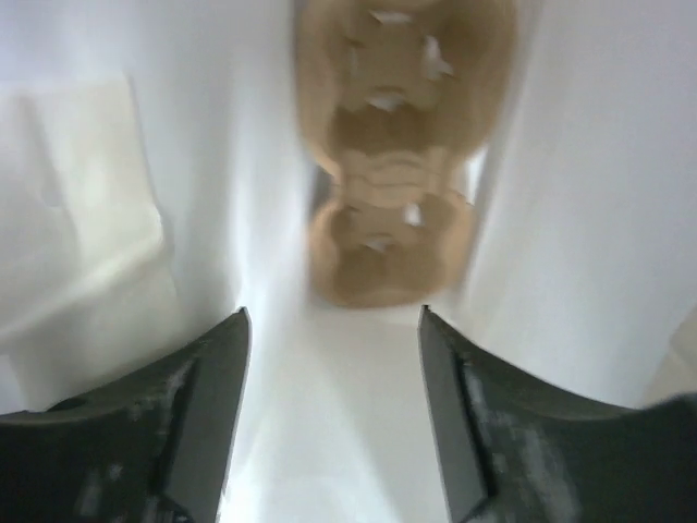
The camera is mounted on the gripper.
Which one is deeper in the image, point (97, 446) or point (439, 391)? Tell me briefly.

Point (439, 391), by depth.

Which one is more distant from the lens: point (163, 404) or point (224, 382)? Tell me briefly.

Point (224, 382) lies farther out.

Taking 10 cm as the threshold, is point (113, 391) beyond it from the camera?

no

